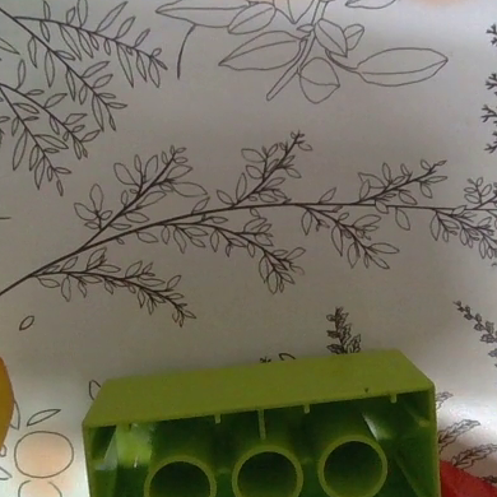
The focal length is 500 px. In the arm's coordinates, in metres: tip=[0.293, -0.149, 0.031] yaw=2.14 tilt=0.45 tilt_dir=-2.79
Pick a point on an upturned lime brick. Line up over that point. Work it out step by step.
Upturned lime brick: pixel (264, 437)
Where the gripper would land: (253, 362)
Error right in the picture: about 0.001 m
Error up in the picture: about -0.011 m
Picture right, in the arm's axes = (cos(yaw), sin(yaw)) = (cos(2.14), sin(2.14)) = (-0.539, 0.842)
Picture up, in the arm's axes = (-sin(yaw), cos(yaw)) = (-0.842, -0.539)
Move = error right * picture right + error up * picture up = 0.001 * (-0.539, 0.842) + (-0.011) * (-0.842, -0.539) = (0.009, 0.007) m
New position = tip + move = (0.293, -0.149) + (0.009, 0.007) = (0.302, -0.142) m
Length of the move = sqrt(0.009^2 + 0.007^2) = 0.011 m
Lined up already (within 0.02 m)? 0.011 < 0.02, so yes
